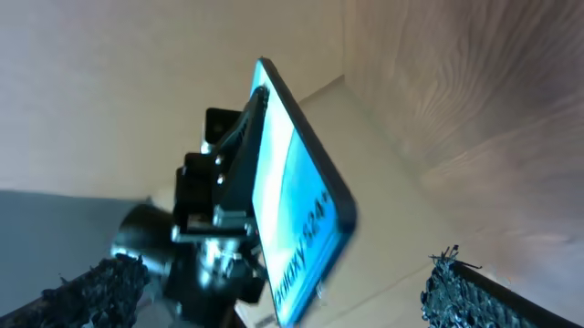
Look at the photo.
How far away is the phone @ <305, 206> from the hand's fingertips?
1.1 in

